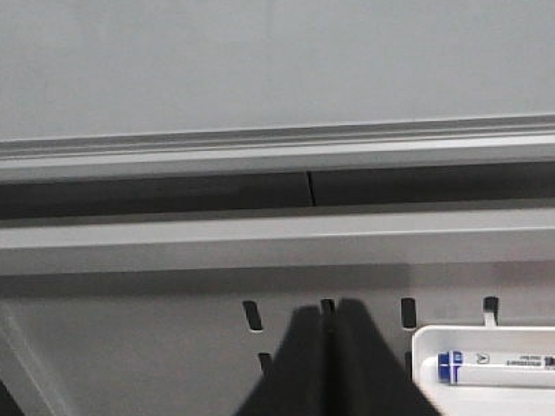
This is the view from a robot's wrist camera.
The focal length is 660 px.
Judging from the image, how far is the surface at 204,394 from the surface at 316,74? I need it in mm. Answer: ~239 millimetres
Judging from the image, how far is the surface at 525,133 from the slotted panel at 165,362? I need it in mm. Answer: ~247 millimetres
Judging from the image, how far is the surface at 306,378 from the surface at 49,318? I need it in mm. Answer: ~323 millimetres
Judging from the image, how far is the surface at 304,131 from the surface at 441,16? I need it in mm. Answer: ~73 millimetres
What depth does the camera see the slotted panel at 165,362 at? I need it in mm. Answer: ~406 millimetres
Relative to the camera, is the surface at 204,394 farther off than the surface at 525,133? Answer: yes
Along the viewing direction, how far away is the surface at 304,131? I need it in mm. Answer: ~282 millimetres
